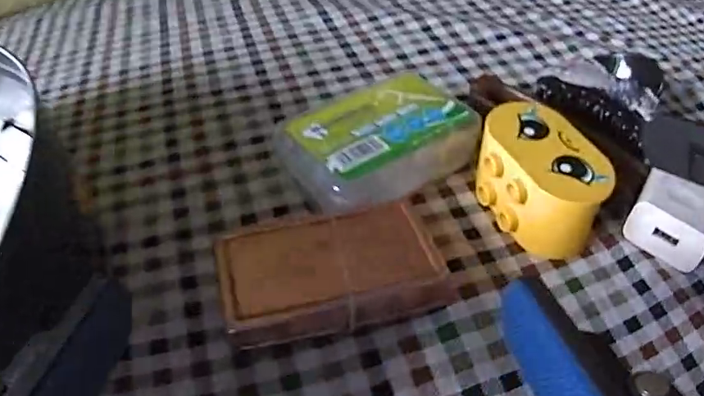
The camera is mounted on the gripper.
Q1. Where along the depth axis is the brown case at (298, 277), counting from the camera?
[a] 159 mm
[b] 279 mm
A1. a

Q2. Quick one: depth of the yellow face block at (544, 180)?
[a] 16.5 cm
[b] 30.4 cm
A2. a

